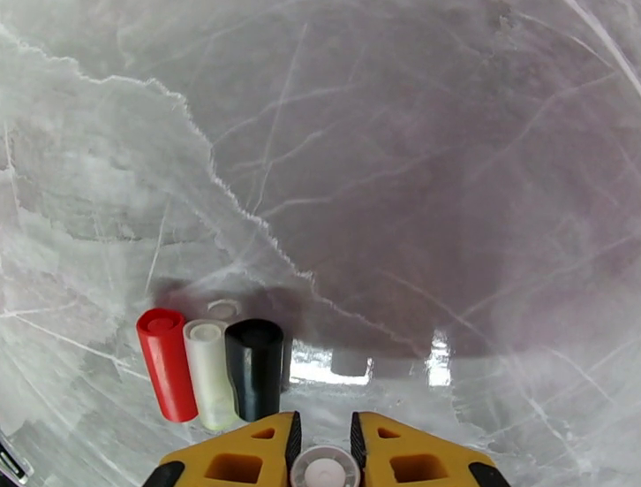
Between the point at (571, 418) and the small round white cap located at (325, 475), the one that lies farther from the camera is the point at (571, 418).
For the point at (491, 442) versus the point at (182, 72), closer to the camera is the point at (182, 72).
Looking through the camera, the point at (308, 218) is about 98 millimetres away.
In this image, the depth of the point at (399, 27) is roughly 80 millimetres.
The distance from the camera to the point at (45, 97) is 100 millimetres.
